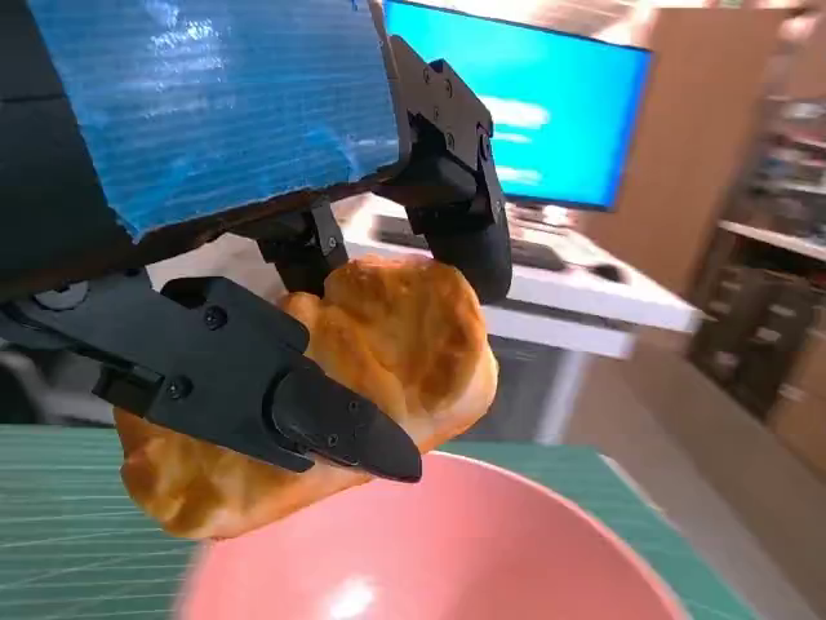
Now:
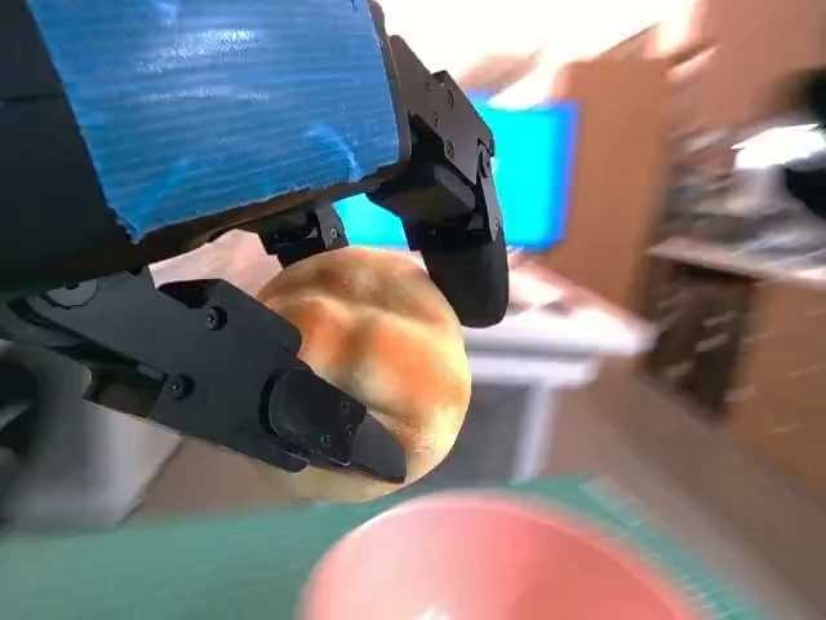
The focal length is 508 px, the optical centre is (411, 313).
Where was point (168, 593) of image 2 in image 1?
hidden
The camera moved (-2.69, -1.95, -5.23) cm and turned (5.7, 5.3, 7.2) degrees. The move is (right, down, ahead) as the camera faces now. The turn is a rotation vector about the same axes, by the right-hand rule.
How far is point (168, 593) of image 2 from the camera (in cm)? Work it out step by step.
Same point in image 1: hidden, so can't triangulate
Depth ≈ 34.9 cm
